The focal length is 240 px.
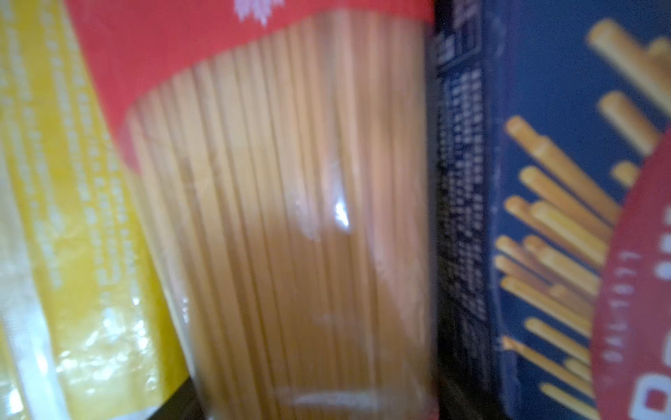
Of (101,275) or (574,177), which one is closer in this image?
(574,177)

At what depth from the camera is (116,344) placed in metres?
0.07

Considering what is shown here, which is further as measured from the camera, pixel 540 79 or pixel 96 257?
pixel 96 257

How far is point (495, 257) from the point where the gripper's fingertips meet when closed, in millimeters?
70

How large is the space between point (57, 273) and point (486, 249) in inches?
4.44

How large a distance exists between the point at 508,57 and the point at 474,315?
0.187 ft

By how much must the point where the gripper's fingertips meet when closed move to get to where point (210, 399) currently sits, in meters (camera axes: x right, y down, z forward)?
(-0.029, -0.003, -0.032)

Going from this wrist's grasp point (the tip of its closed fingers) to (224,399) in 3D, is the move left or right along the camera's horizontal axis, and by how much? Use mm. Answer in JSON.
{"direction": "left", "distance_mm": 25}

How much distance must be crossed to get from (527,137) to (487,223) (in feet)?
0.06

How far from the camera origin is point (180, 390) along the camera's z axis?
0.07 meters

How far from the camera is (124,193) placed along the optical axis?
66mm

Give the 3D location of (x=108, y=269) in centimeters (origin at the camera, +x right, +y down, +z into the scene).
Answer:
(-6.1, 1.6, 6.8)

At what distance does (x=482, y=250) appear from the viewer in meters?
0.06

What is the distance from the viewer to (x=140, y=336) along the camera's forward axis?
7.4 cm

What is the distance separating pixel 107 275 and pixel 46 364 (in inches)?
1.18

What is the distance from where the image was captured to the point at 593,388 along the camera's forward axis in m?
0.06

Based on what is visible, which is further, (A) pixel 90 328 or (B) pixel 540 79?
(A) pixel 90 328

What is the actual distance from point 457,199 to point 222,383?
0.08 metres

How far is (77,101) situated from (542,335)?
126 millimetres

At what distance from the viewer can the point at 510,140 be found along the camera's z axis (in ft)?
0.16

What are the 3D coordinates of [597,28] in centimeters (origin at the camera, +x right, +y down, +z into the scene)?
(4.8, -2.9, 4.1)

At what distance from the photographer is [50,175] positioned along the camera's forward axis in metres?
0.06

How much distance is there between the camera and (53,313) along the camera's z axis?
6.6cm

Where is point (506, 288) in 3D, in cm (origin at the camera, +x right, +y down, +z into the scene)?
(4.4, 1.8, 5.6)
